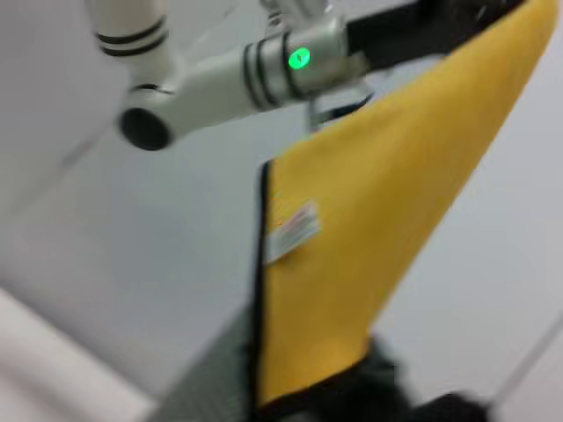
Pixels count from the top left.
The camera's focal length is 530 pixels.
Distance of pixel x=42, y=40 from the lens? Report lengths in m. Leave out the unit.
0.629
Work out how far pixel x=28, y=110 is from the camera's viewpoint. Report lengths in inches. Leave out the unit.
25.3
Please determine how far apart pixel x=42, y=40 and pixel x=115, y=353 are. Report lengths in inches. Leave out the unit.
17.2
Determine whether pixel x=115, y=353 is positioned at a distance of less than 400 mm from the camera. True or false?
False.
